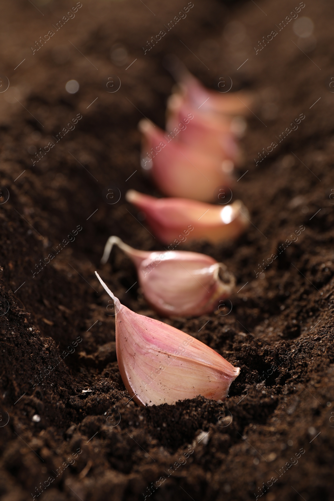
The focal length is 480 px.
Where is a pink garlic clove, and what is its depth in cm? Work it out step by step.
Position in the image: (166, 361)
Edges: (95, 272), (226, 395)
Span in the image = √((226 - 95)² + (395 - 272)²) = 180 px
True span ≈ 3.8 cm
Distance = focal length · true span / span in the image = 480 · 3.8 / 180 = 10.1 cm
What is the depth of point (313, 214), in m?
0.138
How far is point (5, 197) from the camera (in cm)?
12.3
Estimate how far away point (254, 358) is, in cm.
10.5
